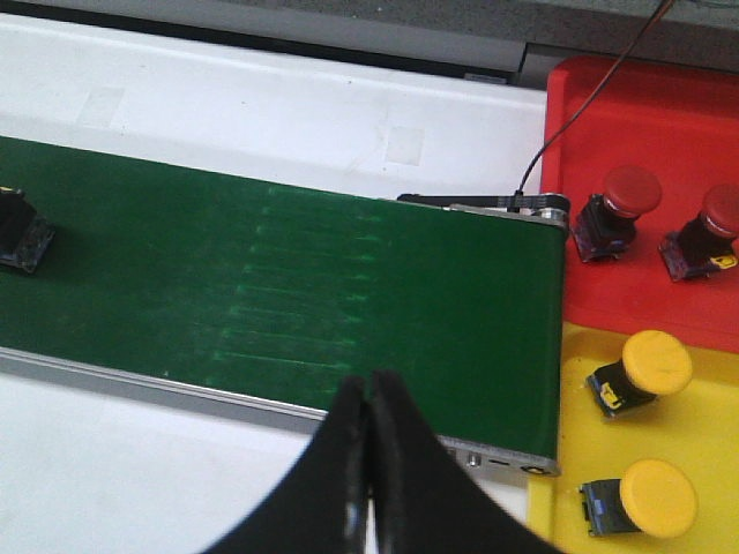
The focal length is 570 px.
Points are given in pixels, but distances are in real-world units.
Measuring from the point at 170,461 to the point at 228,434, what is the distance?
39 mm

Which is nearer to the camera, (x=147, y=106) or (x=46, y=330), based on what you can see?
(x=46, y=330)

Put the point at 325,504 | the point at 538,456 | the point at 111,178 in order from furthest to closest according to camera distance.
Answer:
the point at 111,178 → the point at 538,456 → the point at 325,504

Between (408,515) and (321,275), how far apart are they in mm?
289

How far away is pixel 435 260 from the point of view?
1.173 feet

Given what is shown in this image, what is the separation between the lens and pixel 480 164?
1.587 ft

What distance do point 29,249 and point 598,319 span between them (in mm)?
364

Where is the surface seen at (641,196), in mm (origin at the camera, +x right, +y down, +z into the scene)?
(178, -43, 370)

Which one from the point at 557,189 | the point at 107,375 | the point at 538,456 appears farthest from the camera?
the point at 557,189

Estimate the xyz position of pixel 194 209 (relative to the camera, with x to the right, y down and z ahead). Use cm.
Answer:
(-11.3, -3.6, 37.7)

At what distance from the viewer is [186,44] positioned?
1.822 ft

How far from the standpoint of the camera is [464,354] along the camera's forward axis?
32.8 cm

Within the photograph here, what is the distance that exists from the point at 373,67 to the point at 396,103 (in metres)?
0.051

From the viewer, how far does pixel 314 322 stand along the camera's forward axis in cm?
33.9

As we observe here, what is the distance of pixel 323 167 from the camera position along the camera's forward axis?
48.4 centimetres

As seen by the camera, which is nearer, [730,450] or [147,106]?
[730,450]

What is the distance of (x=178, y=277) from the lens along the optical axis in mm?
354

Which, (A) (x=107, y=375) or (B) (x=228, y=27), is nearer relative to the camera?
(A) (x=107, y=375)

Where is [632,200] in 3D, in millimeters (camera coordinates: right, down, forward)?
(171, -41, 369)

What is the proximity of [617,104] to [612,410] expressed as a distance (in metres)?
0.285

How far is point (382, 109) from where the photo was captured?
1.690ft

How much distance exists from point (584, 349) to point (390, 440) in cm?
33.8

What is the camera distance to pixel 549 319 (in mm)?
339
